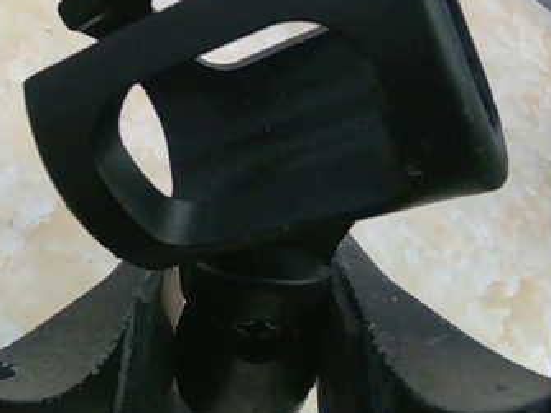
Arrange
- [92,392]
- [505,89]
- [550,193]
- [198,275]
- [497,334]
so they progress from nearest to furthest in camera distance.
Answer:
1. [92,392]
2. [198,275]
3. [497,334]
4. [550,193]
5. [505,89]

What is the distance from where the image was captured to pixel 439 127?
75mm

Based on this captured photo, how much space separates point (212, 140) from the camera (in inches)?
3.58

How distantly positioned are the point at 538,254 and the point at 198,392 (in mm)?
378

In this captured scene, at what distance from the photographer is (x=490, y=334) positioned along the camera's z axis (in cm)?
39.1

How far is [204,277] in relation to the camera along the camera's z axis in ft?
0.343

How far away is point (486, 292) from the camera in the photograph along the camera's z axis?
1.338ft

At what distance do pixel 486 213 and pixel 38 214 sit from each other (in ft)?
0.907

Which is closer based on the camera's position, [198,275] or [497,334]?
[198,275]

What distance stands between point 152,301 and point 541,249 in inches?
15.66

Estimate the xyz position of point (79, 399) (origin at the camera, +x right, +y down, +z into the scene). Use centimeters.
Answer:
(-1.8, 1.8, 6.7)

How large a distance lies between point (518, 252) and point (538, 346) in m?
0.062

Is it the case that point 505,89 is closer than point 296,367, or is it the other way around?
point 296,367

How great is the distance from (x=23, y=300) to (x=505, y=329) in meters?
0.256

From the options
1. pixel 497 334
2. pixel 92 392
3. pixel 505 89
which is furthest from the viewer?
pixel 505 89

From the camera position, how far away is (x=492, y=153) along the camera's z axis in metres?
0.076

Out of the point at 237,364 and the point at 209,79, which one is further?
the point at 237,364

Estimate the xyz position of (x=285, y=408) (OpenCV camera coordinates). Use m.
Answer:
(0.001, 0.033, 0.119)

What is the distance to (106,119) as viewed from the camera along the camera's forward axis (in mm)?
82

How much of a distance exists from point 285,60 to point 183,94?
1.4 centimetres

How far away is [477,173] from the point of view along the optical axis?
0.251 feet

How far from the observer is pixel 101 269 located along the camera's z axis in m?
0.296

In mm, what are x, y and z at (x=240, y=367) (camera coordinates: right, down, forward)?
(-6, 25, 113)
